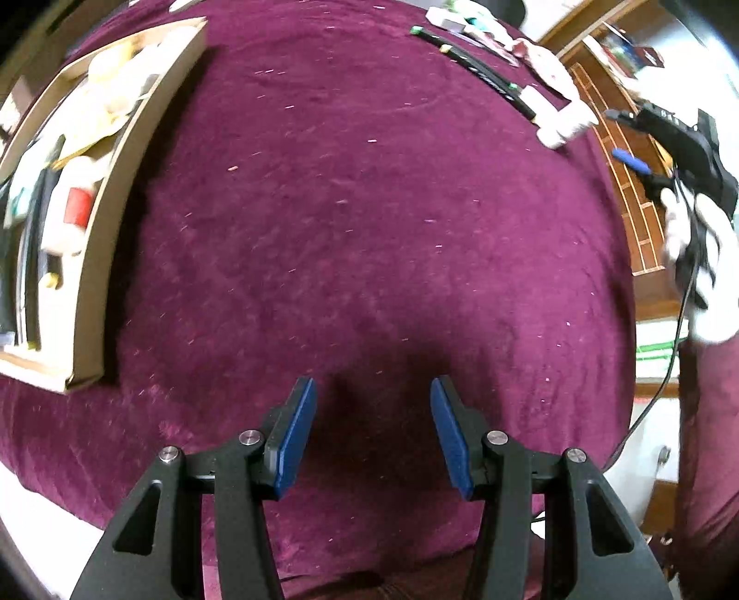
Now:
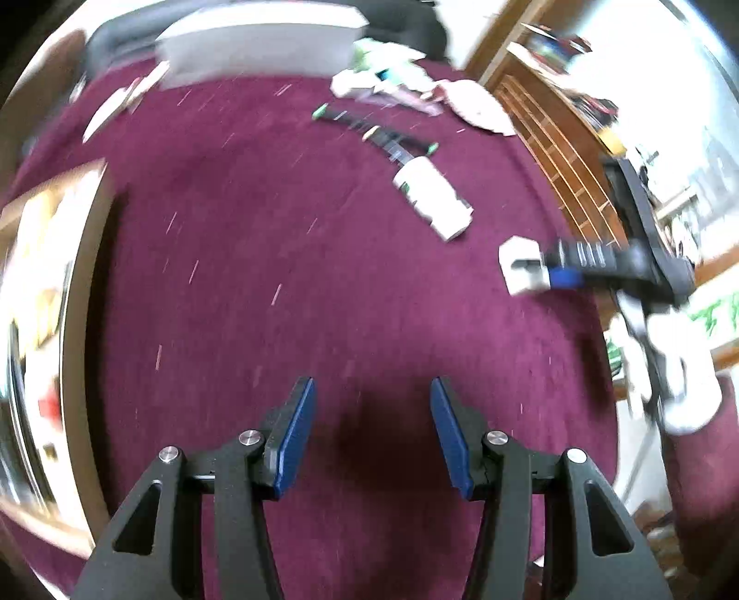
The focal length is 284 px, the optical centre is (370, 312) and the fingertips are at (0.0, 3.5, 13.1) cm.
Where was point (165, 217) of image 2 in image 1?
[250, 80]
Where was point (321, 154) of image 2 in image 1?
[417, 60]
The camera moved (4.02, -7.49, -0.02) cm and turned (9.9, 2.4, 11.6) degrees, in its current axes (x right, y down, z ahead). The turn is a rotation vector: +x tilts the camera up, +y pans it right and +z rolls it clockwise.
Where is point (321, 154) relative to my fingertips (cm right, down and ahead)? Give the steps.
Match in image 1: (417, 60)
Lens distortion: too large to triangulate
Estimated depth ≈ 26.2 cm
Right of the camera ≈ -5.1 cm
Down from the camera ≈ -16.6 cm
From the fingertips = (right, down, depth) − fingertips = (-5.1, -16.6, 26.2) − (0.0, 3.5, 13.1) = (-5.1, -20.1, 13.1) cm
Between the fingers? no
